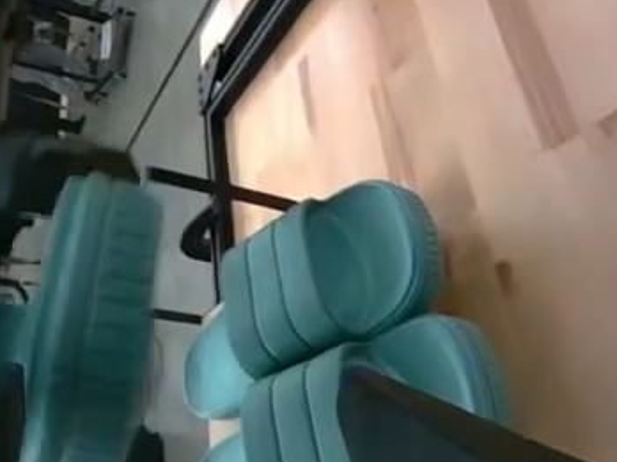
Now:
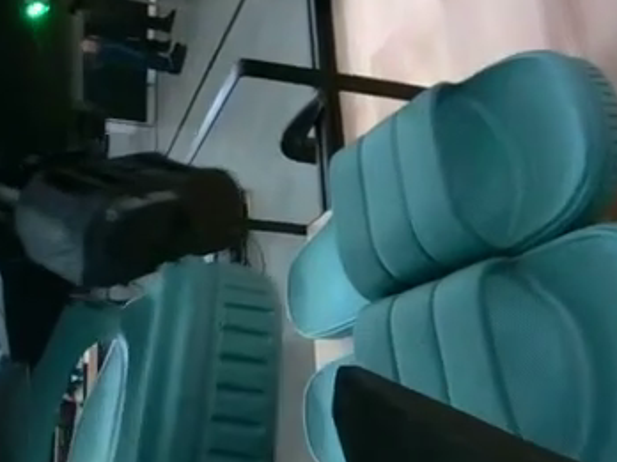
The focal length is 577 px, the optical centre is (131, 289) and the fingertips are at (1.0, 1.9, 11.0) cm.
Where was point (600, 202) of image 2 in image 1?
[425, 299]
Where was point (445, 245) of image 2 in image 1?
[314, 330]
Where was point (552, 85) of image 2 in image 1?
[388, 208]
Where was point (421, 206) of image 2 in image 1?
[294, 297]
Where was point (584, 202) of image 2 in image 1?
[413, 298]
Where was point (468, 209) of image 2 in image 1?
[331, 302]
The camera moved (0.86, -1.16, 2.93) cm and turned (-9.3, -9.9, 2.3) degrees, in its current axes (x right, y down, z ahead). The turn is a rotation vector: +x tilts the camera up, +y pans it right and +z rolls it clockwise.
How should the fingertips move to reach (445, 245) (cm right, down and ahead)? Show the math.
In image 1: (314, 330)
Lens distortion: small, but the point shifts too little to triangulate reliably
Depth by eye: about 26.4 cm
Right of the camera: about 14.5 cm
Down from the camera: about -2.1 cm
Offset = (right, down, depth) - fingertips = (14.5, -2.1, 26.4) - (1.0, 1.9, 11.0) = (13.5, -4.0, 15.4) cm
If I closed now, would that point be between the fingertips? no
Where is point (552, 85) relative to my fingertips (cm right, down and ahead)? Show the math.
In image 1: (388, 208)
Lens distortion: small, but the point shifts too little to triangulate reliably
Depth by eye: about 23.1 cm
Right of the camera: about 17.1 cm
Down from the camera: about -8.3 cm
Offset = (right, down, depth) - fingertips = (17.1, -8.3, 23.1) - (1.0, 1.9, 11.0) = (16.1, -10.2, 12.1) cm
If I closed now, would that point be between the fingertips? no
